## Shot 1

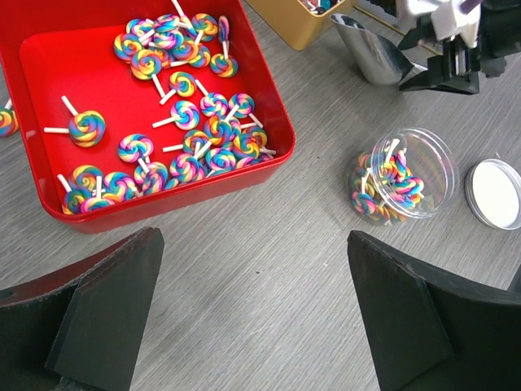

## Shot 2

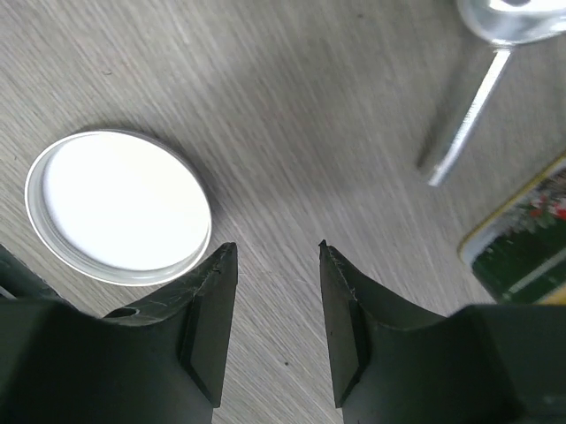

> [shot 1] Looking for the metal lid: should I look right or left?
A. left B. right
B.
